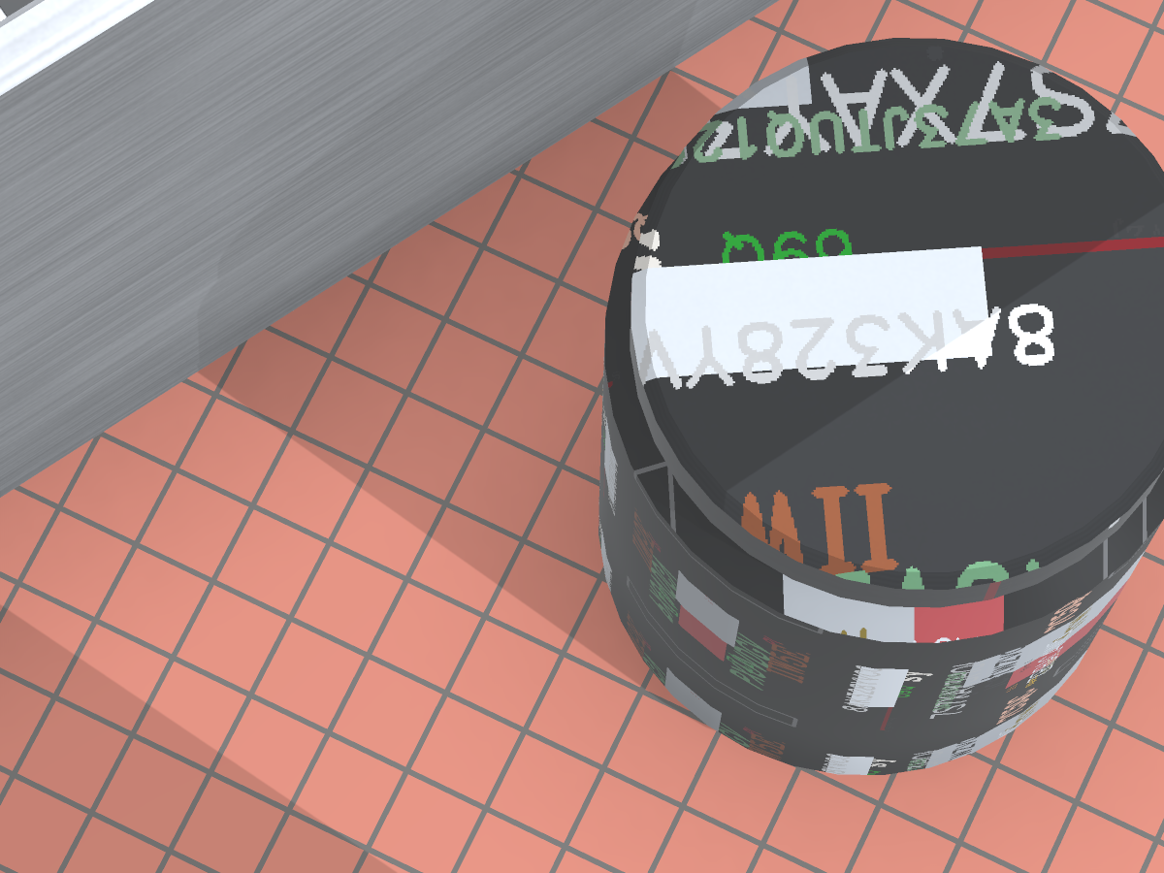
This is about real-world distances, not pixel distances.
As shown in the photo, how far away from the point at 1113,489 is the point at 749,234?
63mm

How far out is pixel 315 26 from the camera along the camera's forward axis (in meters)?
0.547

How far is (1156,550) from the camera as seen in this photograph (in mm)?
692

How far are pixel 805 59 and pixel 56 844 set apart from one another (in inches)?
7.80

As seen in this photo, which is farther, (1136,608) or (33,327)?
(1136,608)

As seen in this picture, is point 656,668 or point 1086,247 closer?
point 1086,247

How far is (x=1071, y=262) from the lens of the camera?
57.1cm

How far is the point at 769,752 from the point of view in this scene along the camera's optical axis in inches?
26.43

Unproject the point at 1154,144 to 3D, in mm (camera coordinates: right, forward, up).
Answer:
(102, 712, 52)

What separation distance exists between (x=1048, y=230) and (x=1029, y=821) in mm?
143

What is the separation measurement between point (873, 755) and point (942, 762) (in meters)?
0.021

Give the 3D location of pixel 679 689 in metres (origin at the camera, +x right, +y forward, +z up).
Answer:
(0.016, 0.669, -0.042)

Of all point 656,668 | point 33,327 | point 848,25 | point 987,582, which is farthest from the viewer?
point 848,25

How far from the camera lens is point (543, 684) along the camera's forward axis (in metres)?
0.685

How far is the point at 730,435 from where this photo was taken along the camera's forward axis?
1.850 ft

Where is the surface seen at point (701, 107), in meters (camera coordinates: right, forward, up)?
(0.021, 0.713, 0.059)

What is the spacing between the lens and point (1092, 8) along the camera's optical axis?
2.357ft

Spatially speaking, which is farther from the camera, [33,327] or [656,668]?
[656,668]

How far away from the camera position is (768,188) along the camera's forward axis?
1.883 feet

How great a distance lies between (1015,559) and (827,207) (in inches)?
2.27

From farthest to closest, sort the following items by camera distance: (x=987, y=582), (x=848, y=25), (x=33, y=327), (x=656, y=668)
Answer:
1. (x=848, y=25)
2. (x=656, y=668)
3. (x=33, y=327)
4. (x=987, y=582)

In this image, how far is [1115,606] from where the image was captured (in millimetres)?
689

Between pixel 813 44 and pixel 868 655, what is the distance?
165mm
